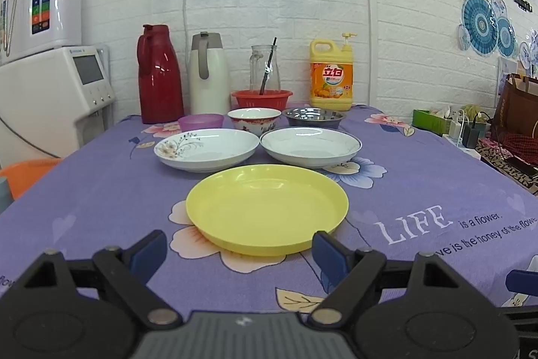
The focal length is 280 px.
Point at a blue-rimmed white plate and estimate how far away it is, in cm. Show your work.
Pixel: (310, 146)
Edges: (260, 143), (358, 151)
Size in the image = √((358 - 260)² + (151 - 143)²) = 98 px
True size ≈ 16.8 cm
Depth = focal length × true size / size in the image = 280 × 16.8 / 98 = 48.0 cm
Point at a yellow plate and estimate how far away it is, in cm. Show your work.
Pixel: (268, 208)
Edges: (186, 210), (347, 210)
Size in the image = 347 - 186 = 161 px
True size ≈ 17.2 cm
Depth = focal length × true size / size in the image = 280 × 17.2 / 161 = 29.9 cm
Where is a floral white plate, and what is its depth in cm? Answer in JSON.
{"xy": [206, 149], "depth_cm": 51.9}
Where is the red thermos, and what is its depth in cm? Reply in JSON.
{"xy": [159, 74], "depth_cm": 76.2}
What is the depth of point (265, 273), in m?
0.226
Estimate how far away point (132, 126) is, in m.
0.763
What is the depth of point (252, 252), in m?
0.241
